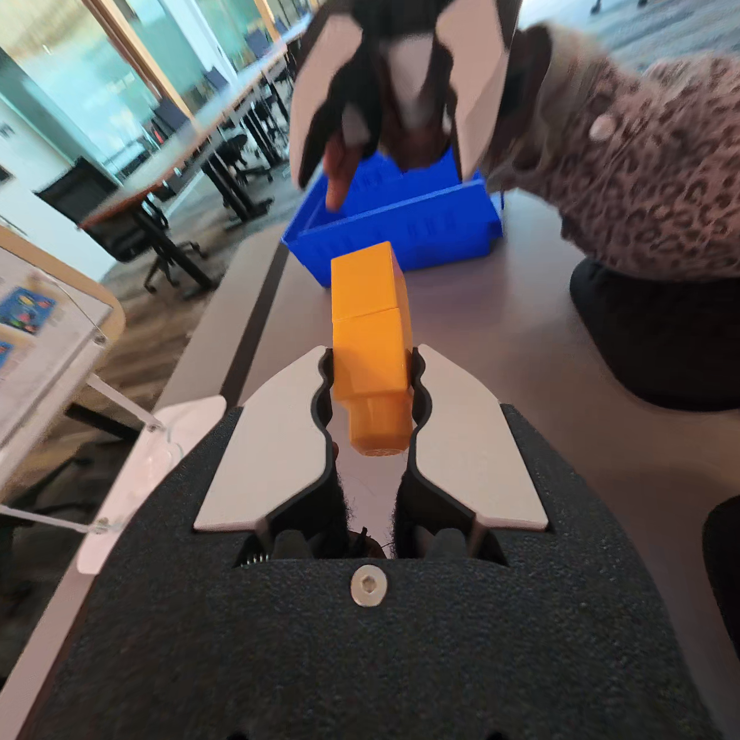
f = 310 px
Q1. Check the photo: how much farther is the point at column 403, row 118 than the point at column 416, row 441 in inches? Digits only.
A1. 4.8

Q2. Given the point at column 16, row 568 and the blue bin near column 400, row 228, return the one closer to the camera.
A2. blue bin near column 400, row 228

Q3. Which is closest to the camera between the point at column 73, row 264 and the point at column 702, row 263?
A3. point at column 702, row 263

Q4. Is it more than 20 inches from the camera to the point at column 80, row 333? Answer yes or no.
A4. no

Q5. So how far away from us is the point at column 569, row 360 in this picture in inches? Digits only.
A5. 11.2

Q6. Measure the blue bin near column 400, row 228 to the point at column 416, row 441, straight line. Use inches. Digits only.
A6. 14.5

Q7. distance from the point at column 702, row 263 to the point at column 403, row 118 in inches? Digits only.
A7. 9.5

